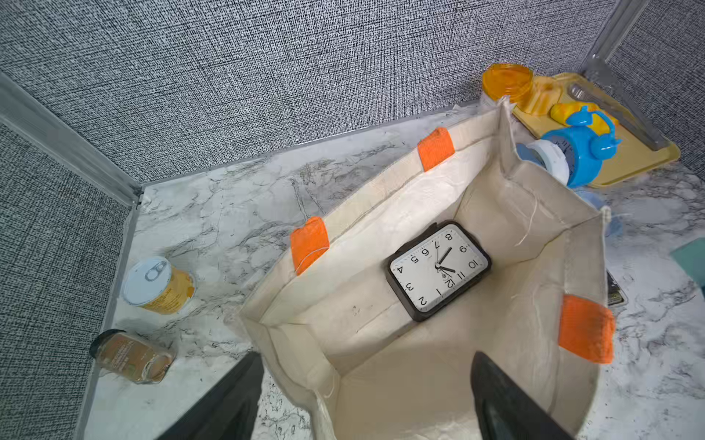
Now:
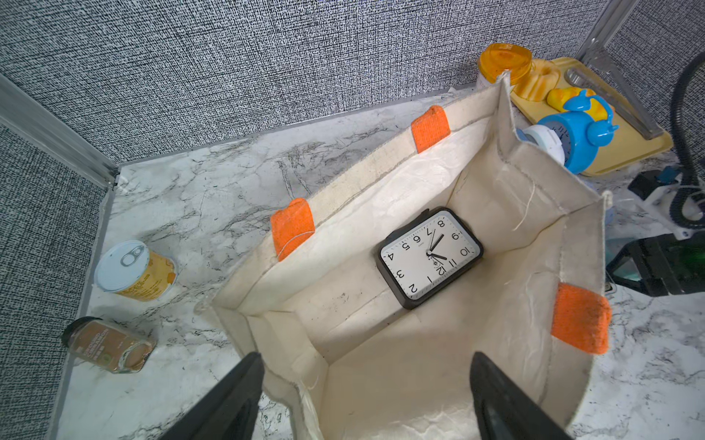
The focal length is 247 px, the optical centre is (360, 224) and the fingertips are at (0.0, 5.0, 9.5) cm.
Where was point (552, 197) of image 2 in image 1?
[554, 212]
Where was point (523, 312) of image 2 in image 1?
[531, 323]
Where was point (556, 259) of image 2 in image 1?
[560, 272]
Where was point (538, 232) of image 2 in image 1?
[543, 245]
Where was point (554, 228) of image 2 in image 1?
[557, 241]
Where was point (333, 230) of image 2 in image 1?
[346, 246]
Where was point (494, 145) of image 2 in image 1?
[497, 163]
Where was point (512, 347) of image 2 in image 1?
[521, 358]
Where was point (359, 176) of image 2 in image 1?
[370, 194]
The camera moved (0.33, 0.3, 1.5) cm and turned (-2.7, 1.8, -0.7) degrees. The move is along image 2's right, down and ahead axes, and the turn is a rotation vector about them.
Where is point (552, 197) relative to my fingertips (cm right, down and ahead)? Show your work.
In image 1: (554, 212)
Lens distortion: small
Without the rotation = (554, 212) rotated by (2.7, -1.8, 0.7) degrees = (543, 203)
Disparity in x = 543 − 552 = -9 px, too small to triangulate
Depth by eye ≈ 21.4 cm
Right of the camera = (x − centre x) × depth ÷ focal length = (552 − 360) × 21.4 ÷ 247 = 16.6 cm
Down from the camera = (y − centre y) × depth ÷ focal length = (197 − 224) × 21.4 ÷ 247 = -2.3 cm
Offset = (right, down, depth) − fingertips = (16.6, -2.3, 21.4) − (0.0, 5.0, 9.5) = (16.6, -7.3, 11.9) cm
Is that point where the fingertips would close? no
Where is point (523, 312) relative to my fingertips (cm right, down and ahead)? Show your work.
In image 1: (531, 323)
Lens distortion: small
Without the rotation = (531, 323) rotated by (2.7, -1.8, 0.7) degrees = (516, 310)
Disparity in x = 516 − 523 = -7 px, too small to triangulate
Depth by eye ≈ 21.7 cm
Right of the camera ≈ 14.3 cm
Down from the camera ≈ 7.3 cm
Offset = (right, down, depth) − fingertips = (14.3, 7.3, 21.7) − (0.0, 5.0, 9.5) = (14.3, 2.3, 12.2) cm
Is that point where the fingertips would close? no
